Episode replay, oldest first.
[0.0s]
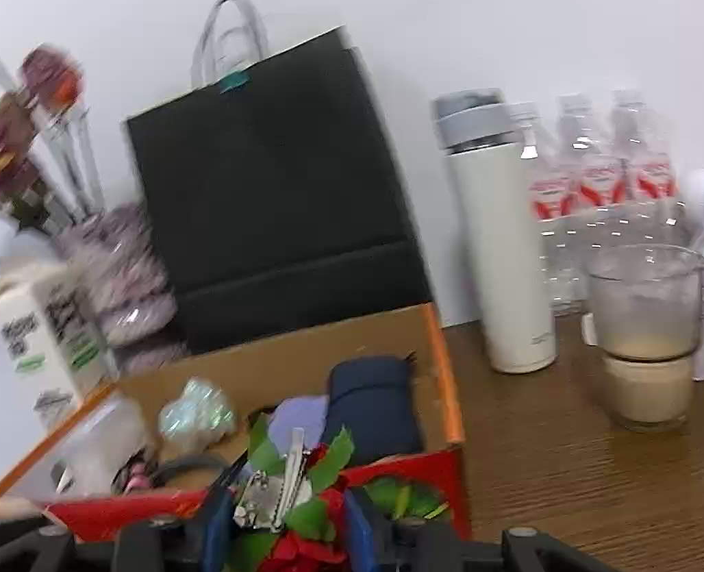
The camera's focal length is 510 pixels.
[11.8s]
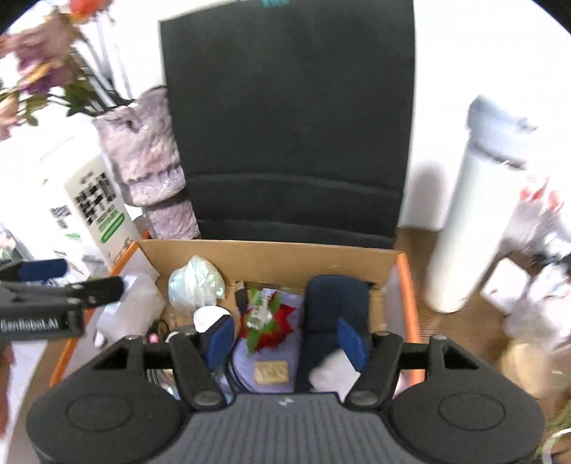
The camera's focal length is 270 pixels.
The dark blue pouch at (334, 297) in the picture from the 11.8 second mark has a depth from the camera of 10.2 inches.
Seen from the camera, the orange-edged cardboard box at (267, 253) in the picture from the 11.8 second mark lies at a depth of 11.2 inches.
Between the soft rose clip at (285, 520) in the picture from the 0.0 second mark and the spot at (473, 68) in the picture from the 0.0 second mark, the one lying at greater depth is the spot at (473, 68) in the picture from the 0.0 second mark.
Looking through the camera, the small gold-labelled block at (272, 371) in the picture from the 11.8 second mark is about 9.3 inches away.
